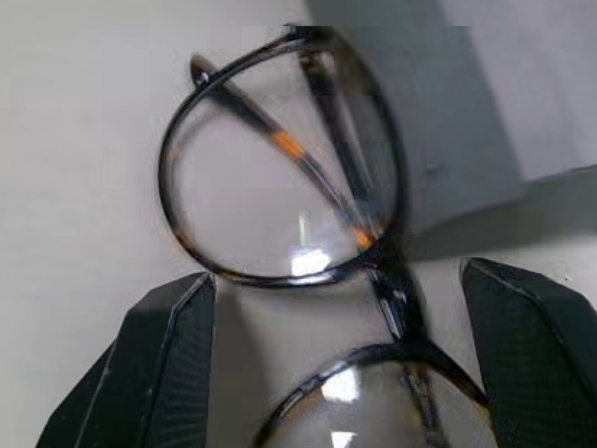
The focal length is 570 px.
What distance separates the surface at (210, 166) from the surface at (483, 39)? Report lengths in centimeters. No need to be exact.
roughly 7 cm
Give me the direct distance from the surface at (178, 379) to the surface at (31, 327). Report lengths in centimeters. No need to be exact.
Looks like 4 cm.
So how far away from us is the surface at (210, 166) in this picture? Report lengths in centimeters. No need to be exact.
Depth: 12 cm.
How far off is the surface at (483, 39) from whoever took this picture? Report lengths in centimeters. No need to be exact.
Maybe 13 cm.
Compute the depth of the surface at (38, 140) in camera coordinates. Report lengths in centimeters. No need to be exact.
Estimated at 12 cm.
